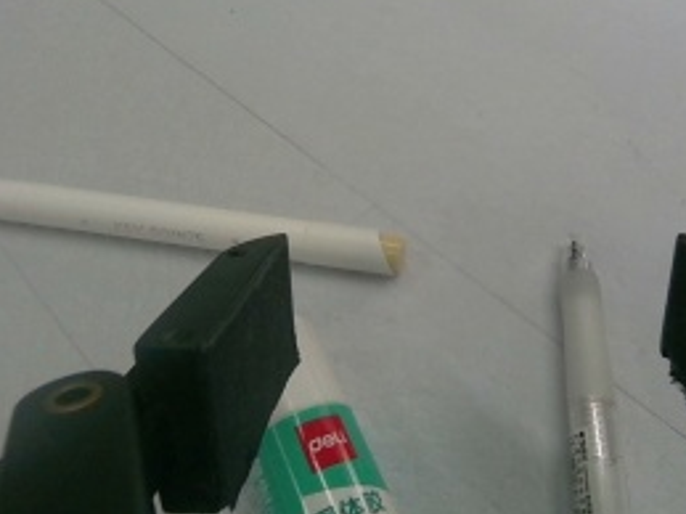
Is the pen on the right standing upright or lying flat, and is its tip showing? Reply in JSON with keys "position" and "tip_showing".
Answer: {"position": "lying flat", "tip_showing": true}
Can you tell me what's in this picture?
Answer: A few stationery-like items, including a white stick with a tan end, a pen and a Deli-branded tube, lie on a pale surface, with dark gripper fingers in the foreground.
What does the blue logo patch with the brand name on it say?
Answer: The patch is red, and it says "deli".
For this image, determine the depth of the white stick at (x=165, y=223).
Answer: Around 179 mm.
I'm trying to tell which is farther from the camera, the green-labelled glue stick at (x=340, y=480) or the surface at (x=356, y=369).
Answer: The surface at (x=356, y=369).
What's the depth of the surface at (x=165, y=80) in this frame?
Answer: Around 240 mm.
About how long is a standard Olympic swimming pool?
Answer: 50 metres
If you stretched a string from the white stick at (x=165, y=223) straight to the green-labelled glue stick at (x=340, y=480), how long would it be?
Answer: Around 99 mm.
